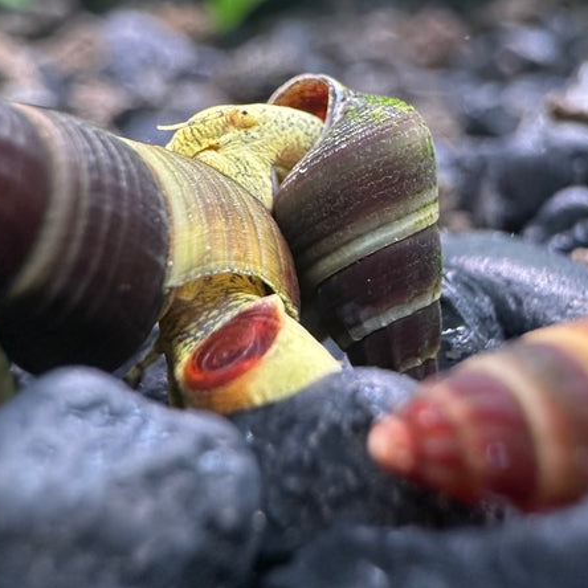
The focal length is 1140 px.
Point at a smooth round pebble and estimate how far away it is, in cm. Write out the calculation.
Pixel: (334, 462)
Edge pixels: (231, 417), (480, 518)
Size in pixels = sqrt((480 - 231)^2 + (518 - 417)^2) = 269 px
Real size ≈ 1.7 cm
Depth = focal length * real size / size in pixels = 1140 * 1.7 / 269 = 7.2 cm
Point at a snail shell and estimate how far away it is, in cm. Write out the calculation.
Pixel: (366, 225)
Edge pixels: (334, 80), (392, 368)
Size in pixels = sqrt((392 - 334)^2 + (368 - 80)^2) = 294 px
Real size ≈ 2.3 cm
Depth = focal length * real size / size in pixels = 1140 * 2.3 / 294 = 8.9 cm
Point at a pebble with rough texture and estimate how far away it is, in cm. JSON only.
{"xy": [530, 170], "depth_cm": 13.2}
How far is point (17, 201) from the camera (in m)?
0.074
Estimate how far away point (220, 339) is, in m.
0.081
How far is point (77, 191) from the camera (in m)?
0.077
